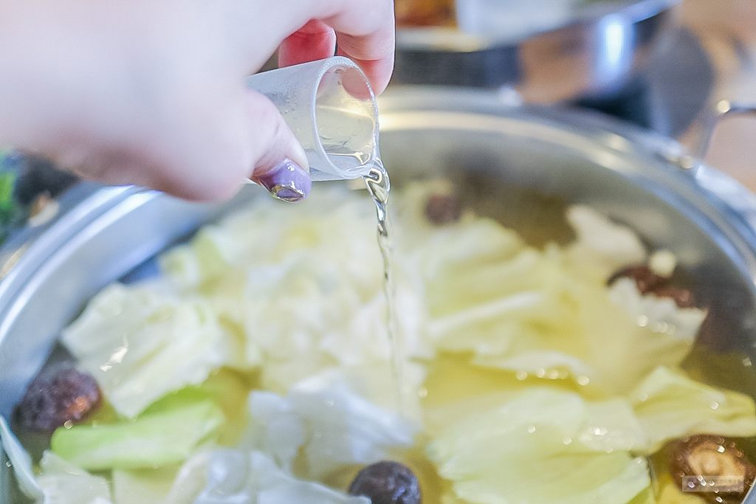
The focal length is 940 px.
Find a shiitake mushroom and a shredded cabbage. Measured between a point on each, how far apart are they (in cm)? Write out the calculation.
Shiitake mushroom: pixel (58, 400), depth ≈ 39.1 cm
Shredded cabbage: pixel (148, 344), depth ≈ 42.0 cm
Offset in the image plane ≈ 3.6 cm
Depth offset = 42.0 - 39.1 = 2.9 cm
Distance = √(offset in the image plane² + depth offset²) = √(3.6² + 2.9²) = 4.6 cm
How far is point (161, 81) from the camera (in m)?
0.263
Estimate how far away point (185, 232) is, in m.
0.482
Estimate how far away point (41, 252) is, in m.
0.418
